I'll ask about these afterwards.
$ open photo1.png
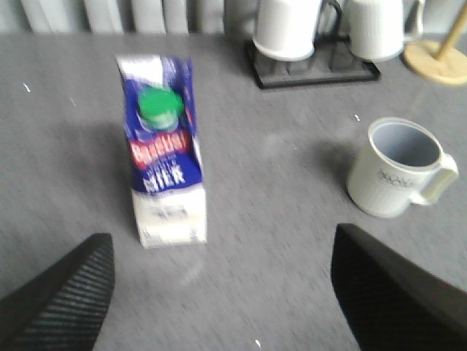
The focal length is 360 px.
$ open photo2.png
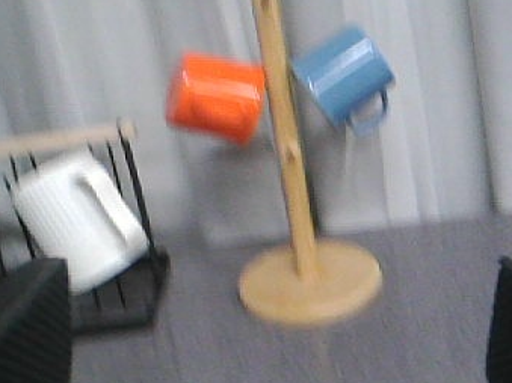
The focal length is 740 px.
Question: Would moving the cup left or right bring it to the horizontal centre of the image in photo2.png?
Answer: right

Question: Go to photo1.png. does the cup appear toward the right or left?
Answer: right

